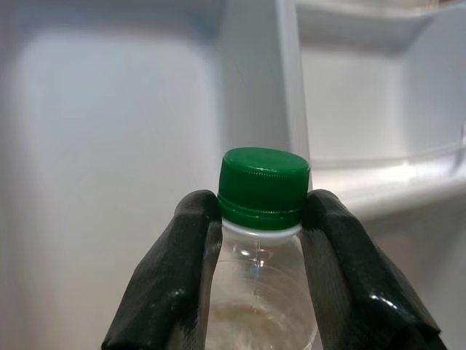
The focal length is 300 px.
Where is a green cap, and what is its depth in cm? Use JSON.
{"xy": [263, 187], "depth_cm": 8.4}
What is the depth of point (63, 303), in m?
0.147
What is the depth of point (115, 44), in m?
0.153
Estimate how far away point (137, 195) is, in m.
0.161
